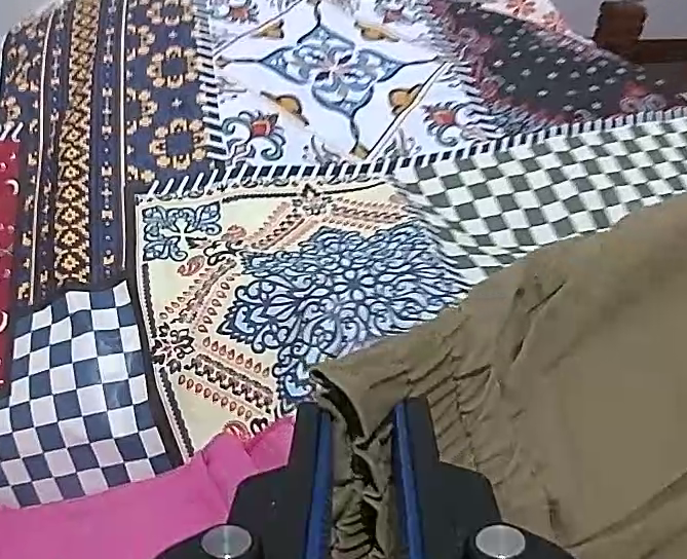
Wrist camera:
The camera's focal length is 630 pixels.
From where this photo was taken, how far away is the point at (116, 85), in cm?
Looks like 43.2 cm.
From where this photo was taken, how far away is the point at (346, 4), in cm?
Looks like 53.6 cm.
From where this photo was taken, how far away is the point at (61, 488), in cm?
Looks like 31.2 cm.
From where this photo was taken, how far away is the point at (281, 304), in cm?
Looks like 32.8 cm.
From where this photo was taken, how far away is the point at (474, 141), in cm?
Looks like 45.4 cm.
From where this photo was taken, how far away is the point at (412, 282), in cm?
Looks like 32.9 cm.
